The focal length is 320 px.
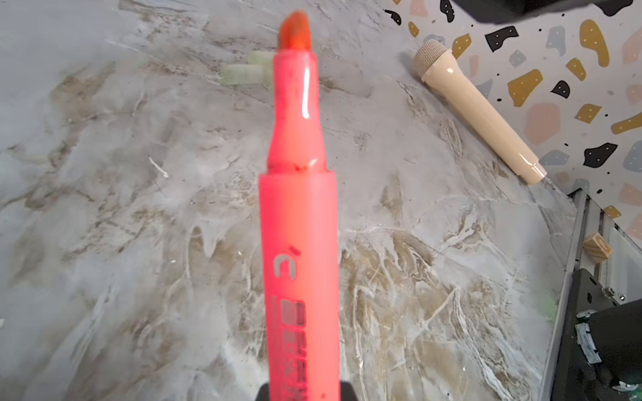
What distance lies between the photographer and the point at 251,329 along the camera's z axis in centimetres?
18.4

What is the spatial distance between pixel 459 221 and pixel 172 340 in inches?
11.36

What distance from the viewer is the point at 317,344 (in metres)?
0.059

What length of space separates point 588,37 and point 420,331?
49.6 cm

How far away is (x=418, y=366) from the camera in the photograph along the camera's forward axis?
0.730 feet

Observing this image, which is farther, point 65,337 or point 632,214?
point 632,214

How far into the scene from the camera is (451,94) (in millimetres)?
460

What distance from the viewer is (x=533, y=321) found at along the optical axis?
308mm

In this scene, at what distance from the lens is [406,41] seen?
538mm

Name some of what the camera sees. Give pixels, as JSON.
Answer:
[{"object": "clear cap", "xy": [244, 71]}]

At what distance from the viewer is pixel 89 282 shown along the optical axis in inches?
6.30

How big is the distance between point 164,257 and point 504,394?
265 mm

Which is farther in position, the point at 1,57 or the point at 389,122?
the point at 389,122

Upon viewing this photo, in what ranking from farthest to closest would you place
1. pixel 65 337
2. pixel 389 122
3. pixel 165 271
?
pixel 389 122 > pixel 165 271 > pixel 65 337

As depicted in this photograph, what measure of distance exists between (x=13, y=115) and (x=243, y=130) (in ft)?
0.465

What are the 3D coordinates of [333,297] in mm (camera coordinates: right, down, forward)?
(2, 18, 61)

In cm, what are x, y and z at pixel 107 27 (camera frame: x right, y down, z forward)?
(-17.0, -12.8, 26.0)

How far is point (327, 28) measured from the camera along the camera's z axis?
436mm
